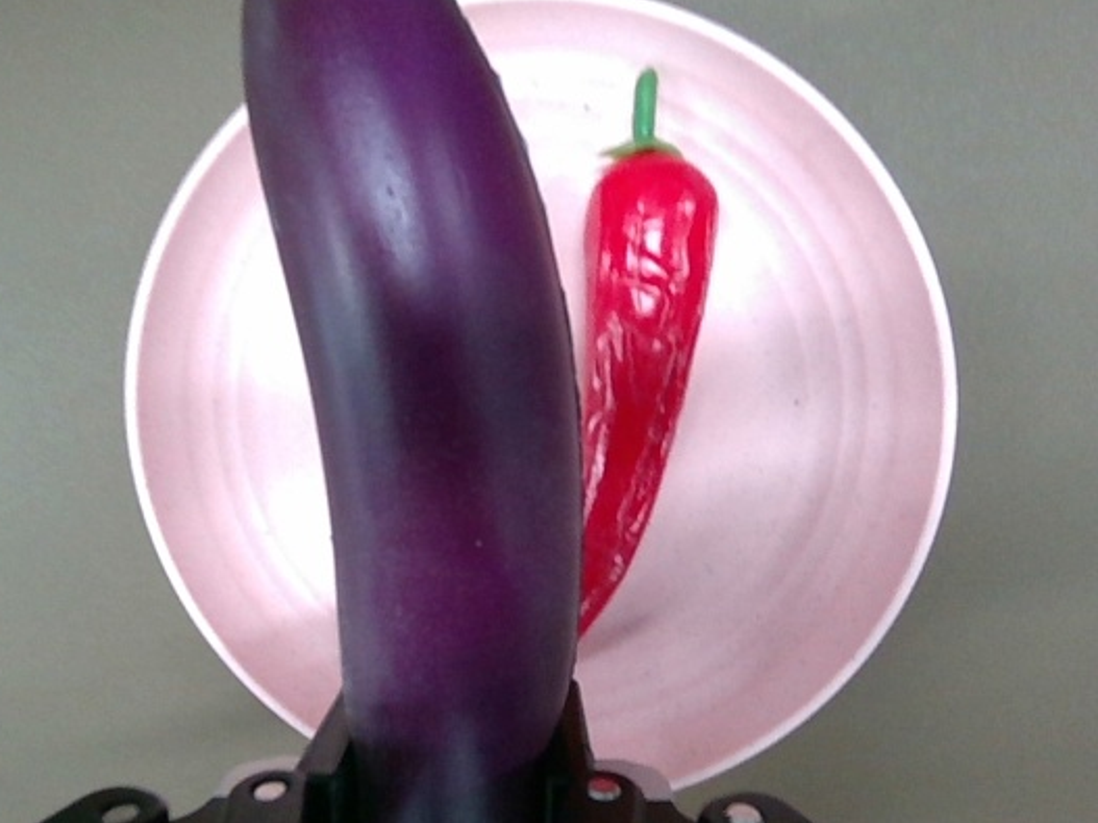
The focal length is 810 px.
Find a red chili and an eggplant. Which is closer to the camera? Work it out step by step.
Red chili: pixel (638, 380), depth ≈ 18.4 cm
Eggplant: pixel (430, 432), depth ≈ 10.6 cm
Depths: 10.6 < 18.4
Closer to the camera: eggplant
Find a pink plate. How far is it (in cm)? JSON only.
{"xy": [815, 515], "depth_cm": 20.5}
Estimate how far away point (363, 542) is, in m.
0.114
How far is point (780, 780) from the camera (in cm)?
22.4
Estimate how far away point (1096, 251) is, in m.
0.199
